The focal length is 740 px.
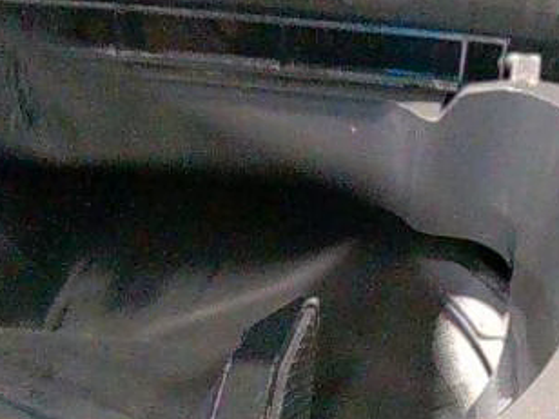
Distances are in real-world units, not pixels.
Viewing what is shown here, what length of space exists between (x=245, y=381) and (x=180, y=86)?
14.64 inches

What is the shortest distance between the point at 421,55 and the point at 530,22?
63 millimetres

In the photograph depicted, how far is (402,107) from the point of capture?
1.334 ft

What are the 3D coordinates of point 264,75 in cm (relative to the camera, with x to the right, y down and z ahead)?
(-0.8, -8.0, 44.7)

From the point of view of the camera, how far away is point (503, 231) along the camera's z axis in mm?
398

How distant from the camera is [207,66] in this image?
1.497 ft

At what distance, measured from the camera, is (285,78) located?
1.448 feet

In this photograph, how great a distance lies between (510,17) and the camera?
1.306 ft

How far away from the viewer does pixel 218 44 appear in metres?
0.459

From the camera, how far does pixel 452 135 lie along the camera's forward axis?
400 millimetres

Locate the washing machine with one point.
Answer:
(525, 194)

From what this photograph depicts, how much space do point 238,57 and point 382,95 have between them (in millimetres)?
96

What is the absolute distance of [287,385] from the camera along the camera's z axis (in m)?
0.086

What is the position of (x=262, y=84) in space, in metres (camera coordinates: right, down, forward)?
(-0.009, -0.073, 0.439)
